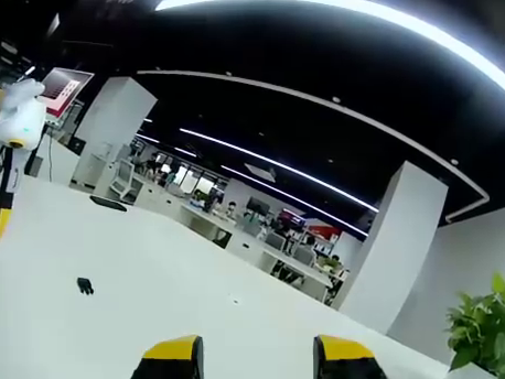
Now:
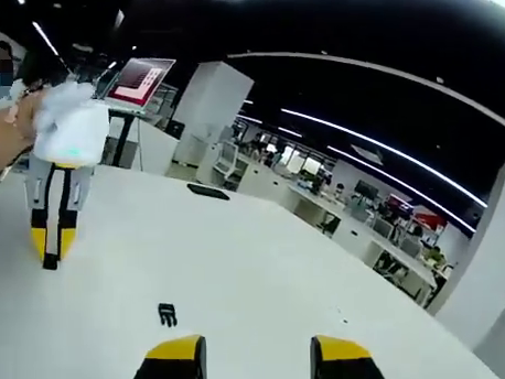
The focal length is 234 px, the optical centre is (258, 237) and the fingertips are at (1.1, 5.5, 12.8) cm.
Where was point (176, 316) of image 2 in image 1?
[91, 287]
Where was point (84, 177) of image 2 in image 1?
[21, 166]
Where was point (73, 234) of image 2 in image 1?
[8, 216]
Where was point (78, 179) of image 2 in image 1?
[17, 165]
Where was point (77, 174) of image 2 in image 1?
[18, 160]
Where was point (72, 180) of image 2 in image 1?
[12, 165]
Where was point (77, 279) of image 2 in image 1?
[8, 262]
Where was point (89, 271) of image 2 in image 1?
[17, 257]
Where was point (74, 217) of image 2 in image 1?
[10, 199]
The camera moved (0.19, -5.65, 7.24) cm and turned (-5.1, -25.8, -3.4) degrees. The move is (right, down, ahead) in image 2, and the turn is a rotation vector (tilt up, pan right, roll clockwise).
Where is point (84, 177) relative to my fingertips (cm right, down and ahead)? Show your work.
Same point in image 1: (21, 166)
Lens distortion: too large to triangulate
Depth ≈ 19.6 cm
Right of the camera ≈ -19.0 cm
Down from the camera ≈ -6.5 cm
Offset = (right, down, depth) − fingertips = (-19.0, -6.5, 19.6) − (1.1, 5.5, 12.8) = (-20.1, -12.0, 6.8) cm
Between the fingers? no
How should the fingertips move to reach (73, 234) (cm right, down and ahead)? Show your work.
Same point in image 1: (8, 216)
Lens distortion: too large to triangulate
Depth ≈ 20.6 cm
Right of the camera ≈ -21.3 cm
Down from the camera ≈ -0.4 cm
Offset = (right, down, depth) − fingertips = (-21.3, -0.4, 20.6) − (1.1, 5.5, 12.8) = (-22.4, -5.9, 7.8) cm
Between the fingers? no
